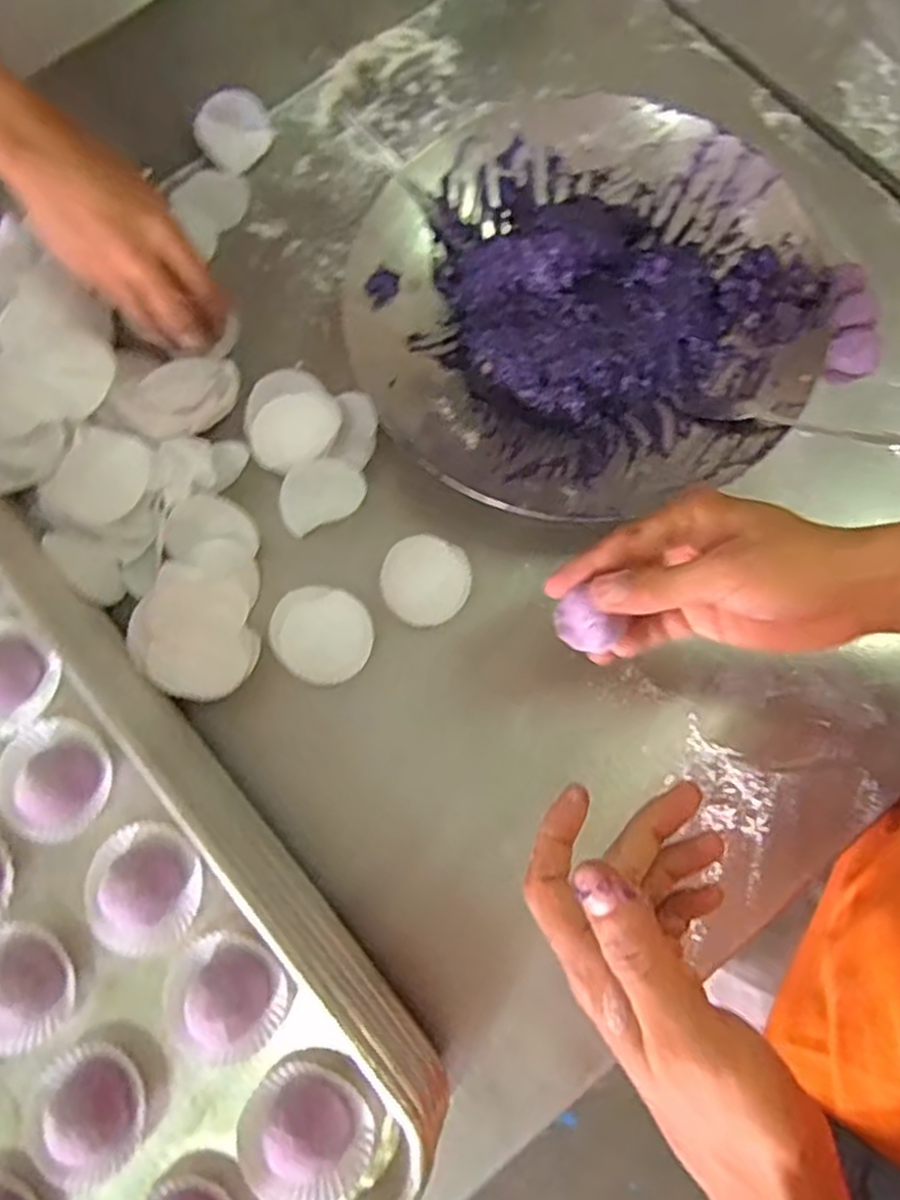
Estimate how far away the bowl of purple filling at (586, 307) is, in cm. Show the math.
Edge pixels: (340, 307), (836, 307)
True size ≈ 34.5 cm
Size in the image = 836 − 340 = 496 px
Focal length ≈ 760 px
Depth = focal length × true size / size in the image = 760 × 34.5 / 496 = 52.9 cm
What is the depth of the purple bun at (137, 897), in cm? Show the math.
Edge pixels: (144, 821), (144, 956)
True size ≈ 6.7 cm
Size in the image = 956 − 821 = 135 px
Depth = focal length × true size / size in the image = 760 × 6.7 / 135 = 37.7 cm
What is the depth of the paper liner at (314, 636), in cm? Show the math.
Edge pixels: (267, 636), (374, 636)
True size ≈ 7.1 cm
Size in the image = 374 − 267 = 107 px
Depth = focal length × true size / size in the image = 760 × 7.1 / 107 = 50.4 cm
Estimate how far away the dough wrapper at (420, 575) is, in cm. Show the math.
Edge pixels: (425, 534), (425, 628)
True size ≈ 6.3 cm
Size in the image = 628 − 534 = 94 px
Depth = focal length × true size / size in the image = 760 × 6.3 / 94 = 50.9 cm
